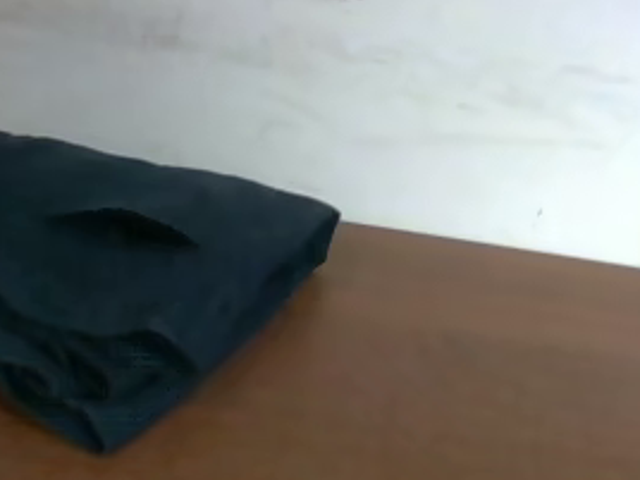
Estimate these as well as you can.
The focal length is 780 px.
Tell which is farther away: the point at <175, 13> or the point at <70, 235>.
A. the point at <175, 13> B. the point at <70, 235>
A.
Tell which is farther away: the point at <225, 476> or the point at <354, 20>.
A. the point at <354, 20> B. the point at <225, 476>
A.
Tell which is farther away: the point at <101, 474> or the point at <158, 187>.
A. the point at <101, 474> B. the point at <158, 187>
B.
